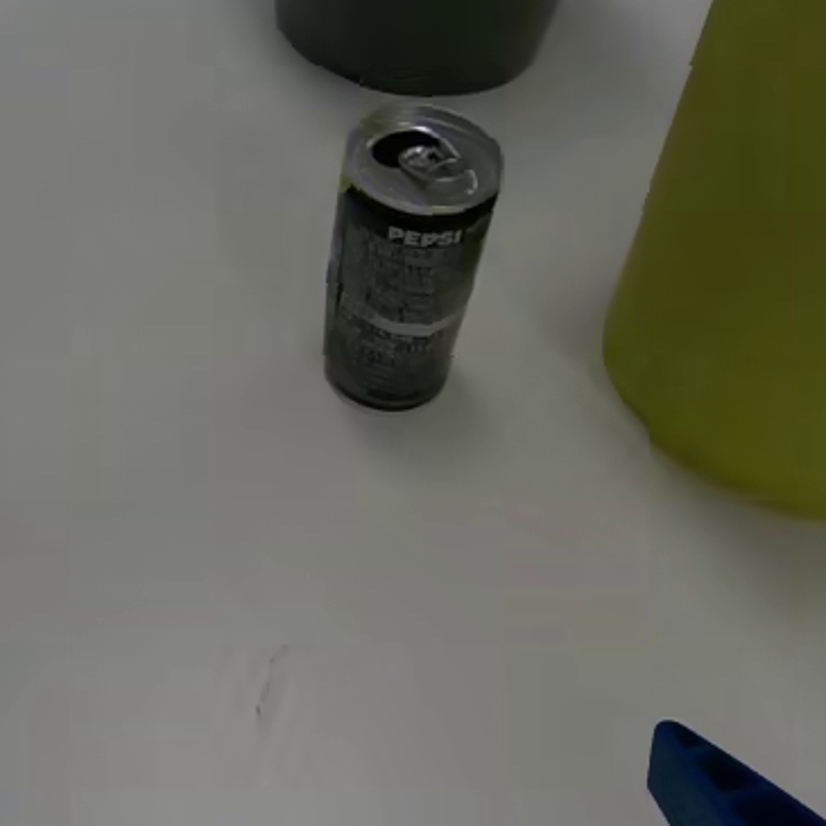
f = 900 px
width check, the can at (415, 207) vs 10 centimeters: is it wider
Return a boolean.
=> false
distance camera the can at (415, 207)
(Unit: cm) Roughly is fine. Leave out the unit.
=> 27
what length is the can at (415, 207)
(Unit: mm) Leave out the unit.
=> 109
